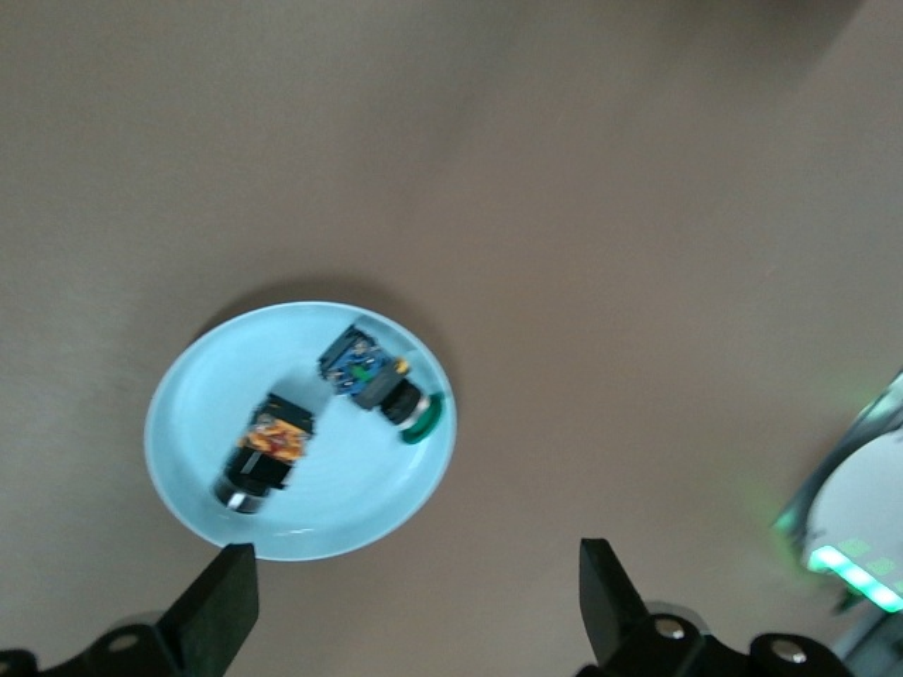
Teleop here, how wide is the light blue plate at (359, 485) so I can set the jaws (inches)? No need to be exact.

7 inches

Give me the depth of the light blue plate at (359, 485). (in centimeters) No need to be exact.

38 centimeters

